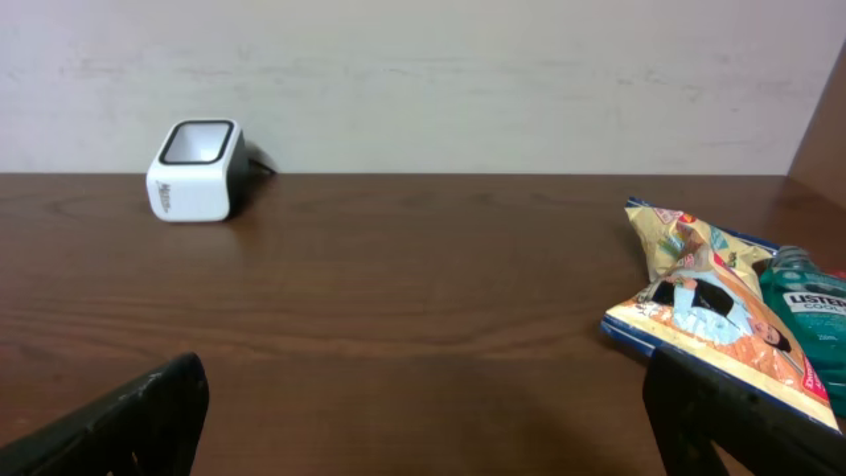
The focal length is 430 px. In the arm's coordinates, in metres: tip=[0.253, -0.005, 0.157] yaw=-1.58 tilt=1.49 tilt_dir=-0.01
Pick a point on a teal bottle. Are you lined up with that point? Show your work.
Teal bottle: at (803, 292)
Spot straight below the gripper: below the image
Offset right in the image ≈ 0.307 m
Offset up in the image ≈ 0.213 m
Image right, in the arm's axes = (cos(yaw), sin(yaw)) = (cos(-1.58), sin(-1.58)) = (-0.009, -1.000)
Image up, in the arm's axes = (-sin(yaw), cos(yaw)) = (1.000, -0.009)
Move = offset right * image right + offset up * image up = 0.307 * (-0.009, -1.000) + 0.213 * (1.000, -0.009) = (0.210, -0.309) m
Target = tip + move = (0.253, -0.005) + (0.210, -0.309) = (0.463, -0.314) m
Length of the move = sqrt(0.210^2 + (-0.309)^2) = 0.374 m
Lined up (within 0.02 m)? 0.374 >= 0.02, so no
